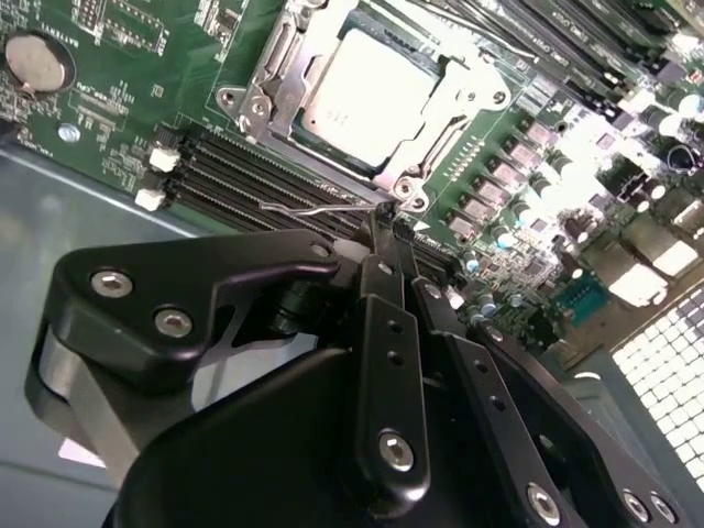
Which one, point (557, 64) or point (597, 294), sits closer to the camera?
point (557, 64)

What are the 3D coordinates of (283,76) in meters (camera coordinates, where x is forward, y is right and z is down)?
(0.164, -0.026, -0.070)

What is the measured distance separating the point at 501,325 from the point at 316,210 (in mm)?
129

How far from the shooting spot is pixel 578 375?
223mm

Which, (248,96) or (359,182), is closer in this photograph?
(248,96)

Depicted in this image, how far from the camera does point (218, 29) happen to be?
0.525 ft

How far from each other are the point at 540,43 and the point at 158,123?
15.5 centimetres

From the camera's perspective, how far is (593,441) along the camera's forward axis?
89 mm

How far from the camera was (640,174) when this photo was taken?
0.607 ft

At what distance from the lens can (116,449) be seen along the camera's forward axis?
6.5 centimetres

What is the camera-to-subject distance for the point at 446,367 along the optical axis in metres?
0.10

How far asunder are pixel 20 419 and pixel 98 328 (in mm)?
310

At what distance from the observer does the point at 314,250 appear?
0.11 metres

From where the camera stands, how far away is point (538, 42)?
0.538 feet

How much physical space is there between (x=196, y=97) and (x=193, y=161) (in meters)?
0.03

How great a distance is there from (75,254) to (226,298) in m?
0.03

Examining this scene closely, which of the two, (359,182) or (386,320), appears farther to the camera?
(359,182)

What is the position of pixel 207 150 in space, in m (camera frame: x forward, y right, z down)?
(0.184, -0.061, -0.047)

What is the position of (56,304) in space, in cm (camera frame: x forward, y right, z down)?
(6.7, -4.6, 0.7)

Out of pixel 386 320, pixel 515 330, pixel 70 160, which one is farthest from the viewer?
pixel 515 330

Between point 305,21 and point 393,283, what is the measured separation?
4.06 inches

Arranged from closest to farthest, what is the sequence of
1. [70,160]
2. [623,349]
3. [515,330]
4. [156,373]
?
[156,373] < [70,160] < [623,349] < [515,330]

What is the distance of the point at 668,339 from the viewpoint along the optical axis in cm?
19.3
